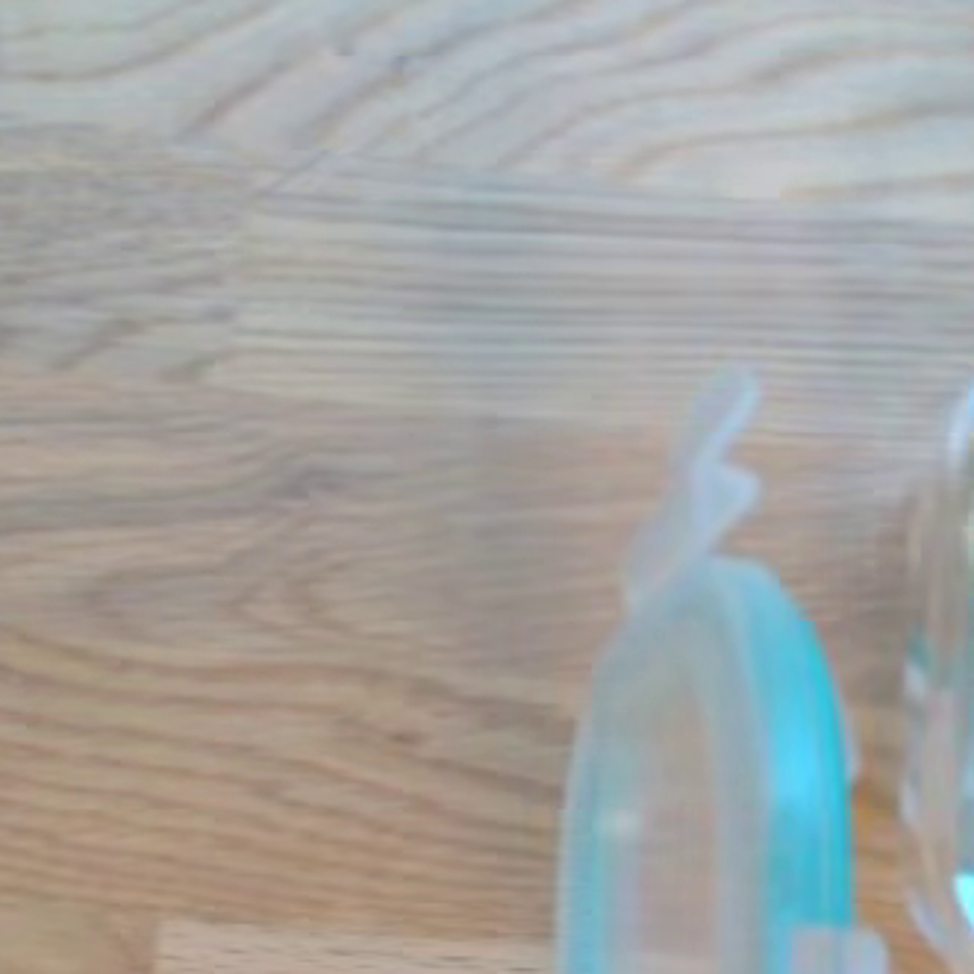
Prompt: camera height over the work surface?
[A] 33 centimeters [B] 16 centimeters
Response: [A] 33 centimeters

